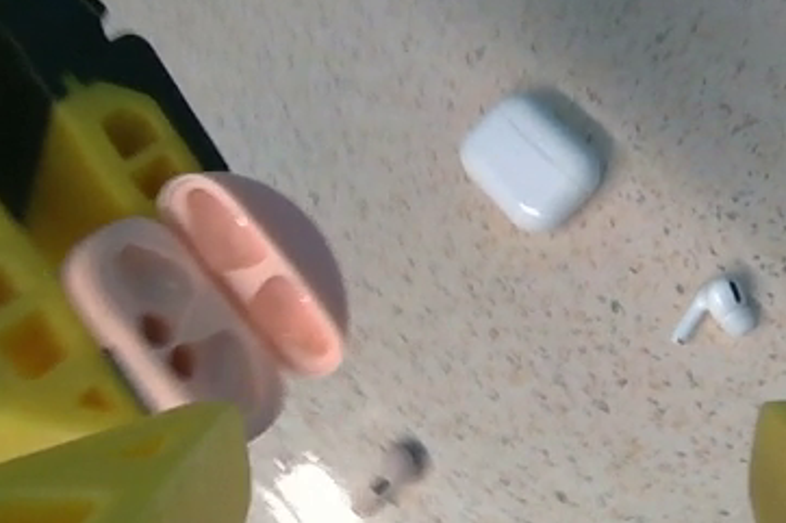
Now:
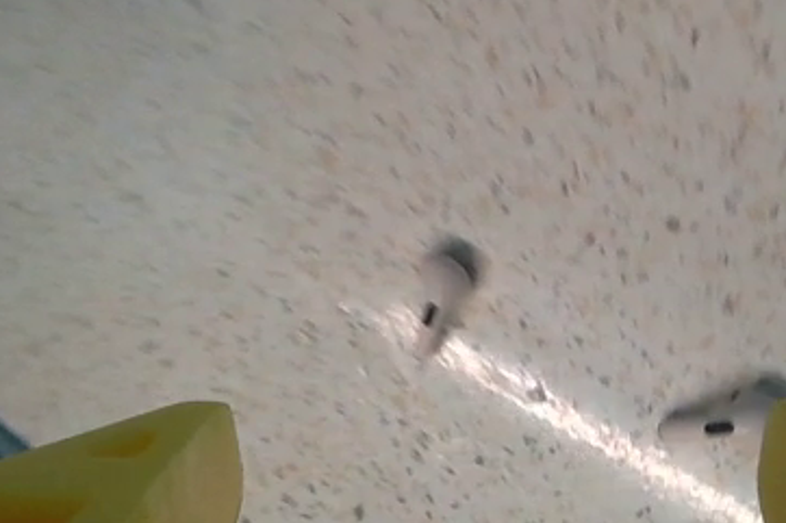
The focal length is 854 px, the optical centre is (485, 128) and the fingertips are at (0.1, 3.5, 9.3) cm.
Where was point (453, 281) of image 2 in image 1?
[404, 469]
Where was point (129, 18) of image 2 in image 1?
[263, 182]
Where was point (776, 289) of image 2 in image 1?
out of view
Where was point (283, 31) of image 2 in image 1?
[365, 247]
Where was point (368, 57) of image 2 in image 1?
[414, 293]
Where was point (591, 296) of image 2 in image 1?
[491, 521]
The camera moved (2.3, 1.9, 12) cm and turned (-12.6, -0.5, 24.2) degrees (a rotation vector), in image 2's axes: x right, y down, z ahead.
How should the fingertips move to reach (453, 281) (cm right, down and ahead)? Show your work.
Same point in image 1: (404, 469)
Lens distortion: small
Corrected for the turn = (404, 469) rotated by (12.6, 0.5, -24.2) degrees = (516, 272)
Shift in x = 516 - 453 = 63 px
Pixels from centre = 516 - 485 = 31 px
Depth = (focal length * move right - pixels from centre * move ahead) / shift = (854 * 2.3 - 31 * 12) / 63 = (1964.2 - 372) / 63 = 1592.2 / 63 = 25.3 cm
Right of the camera = (x - centre x) * depth / focal length = (453 - 485) * 25.3 / 854 = -0.9 cm
Down from the camera = (y - centre y) * depth / focal length = (281 - 128) * 25.3 / 854 = 4.5 cm
Offset = (right, down, depth) - fingertips = (-0.9, 4.5, 25.3) - (0.1, 3.5, 9.3) = (-1.0, 1.0, 16.0) cm
If I closed now, would that point be between the fingertips? no
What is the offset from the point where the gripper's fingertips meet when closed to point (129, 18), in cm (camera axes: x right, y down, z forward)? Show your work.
Same point in image 1: (263, 182)
Lens distortion: small
Corrected for the turn = (263, 182) rotated by (12.6, 0.5, -24.2) degrees = (273, 84)
Shift in x = 273 - 129 = 144 px
Pixels from centre = 273 - 485 = -212 px
Depth = (focal length * move right - pixels from centre * move ahead) / shift = (854 * 2.3 - (-212) * 12) / 144 = (1964.2 - (-2544)) / 144 = 4508.2 / 144 = 31.3 cm
Right of the camera = (x - centre x) * depth / focal length = (129 - 485) * 31.3 / 854 = -13.0 cm
Down from the camera = (y - centre y) * depth / focal length = (18 - 128) * 31.3 / 854 = -4.0 cm
Offset = (right, down, depth) - fingertips = (-13.0, -4.0, 31.3) - (0.1, 3.5, 9.3) = (-13.1, -7.5, 22.0) cm
If I closed now, would that point be between the fingertips? no
